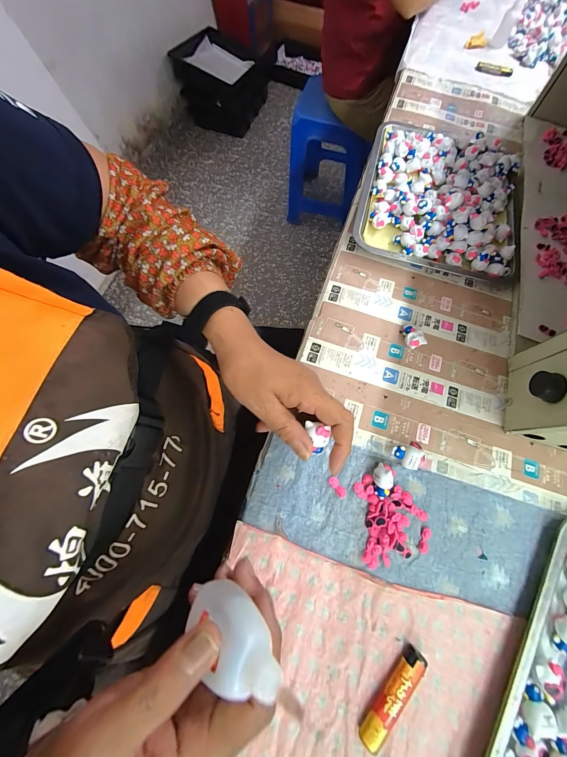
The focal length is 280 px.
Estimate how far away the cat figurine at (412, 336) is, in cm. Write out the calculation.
Opposite edges: (407, 325), (415, 348)
Real size ~ 3.4 cm
Size in the image = sqrt((415 - 407)**2 + (348 - 325)**2) = 24 px
Depth = focal length * real size / size in the image = 280 * 3.4 / 24 = 39.7 cm
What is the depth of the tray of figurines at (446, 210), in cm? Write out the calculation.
Opposite edges: (359, 200), (513, 200)
Real size ~ 26.4 cm
Size in the image = 513 - 359 = 154 px
Depth = focal length * real size / size in the image = 280 * 26.4 / 154 = 48.0 cm
